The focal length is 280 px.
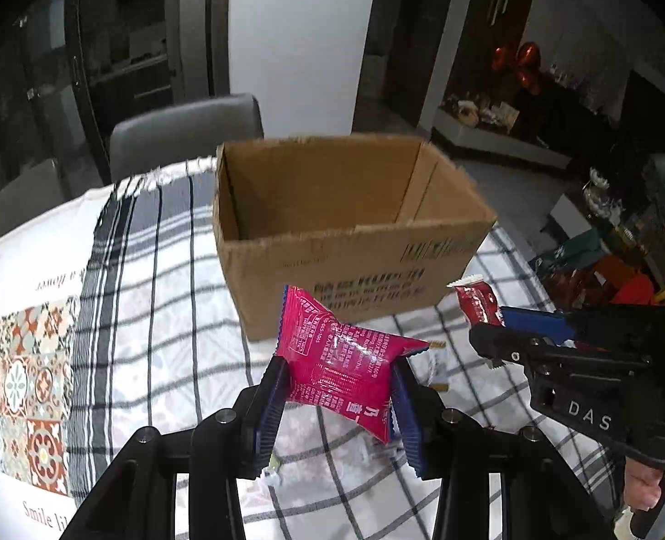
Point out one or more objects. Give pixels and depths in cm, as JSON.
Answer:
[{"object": "open cardboard box", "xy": [341, 238], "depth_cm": 18.7}, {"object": "pink snack packet", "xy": [346, 375], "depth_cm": 10.9}, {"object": "checked tablecloth", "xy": [159, 302], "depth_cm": 30.5}]

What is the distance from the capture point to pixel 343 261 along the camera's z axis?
0.209 meters

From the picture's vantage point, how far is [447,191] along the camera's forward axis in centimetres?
28.5

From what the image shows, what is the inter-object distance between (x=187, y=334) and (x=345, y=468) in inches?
8.76

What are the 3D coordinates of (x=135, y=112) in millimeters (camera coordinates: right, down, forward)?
(-2166, -1797, 2181)

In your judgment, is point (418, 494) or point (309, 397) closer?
point (309, 397)

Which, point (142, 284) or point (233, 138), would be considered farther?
point (233, 138)

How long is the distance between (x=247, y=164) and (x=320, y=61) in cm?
111.4

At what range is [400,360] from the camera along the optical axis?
0.109 meters

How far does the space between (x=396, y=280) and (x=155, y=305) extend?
0.941 feet

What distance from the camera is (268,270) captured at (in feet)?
0.636

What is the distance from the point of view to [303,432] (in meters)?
0.235

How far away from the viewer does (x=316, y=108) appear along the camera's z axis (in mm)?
1211

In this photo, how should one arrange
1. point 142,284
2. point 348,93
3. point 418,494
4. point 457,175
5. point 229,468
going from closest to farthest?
point 229,468 < point 418,494 < point 457,175 < point 142,284 < point 348,93

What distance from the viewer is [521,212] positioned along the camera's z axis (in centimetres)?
186.2

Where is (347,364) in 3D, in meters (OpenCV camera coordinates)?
(0.006, 0.039, 0.111)

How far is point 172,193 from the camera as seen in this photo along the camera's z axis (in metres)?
0.439

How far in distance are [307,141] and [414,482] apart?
36.2cm
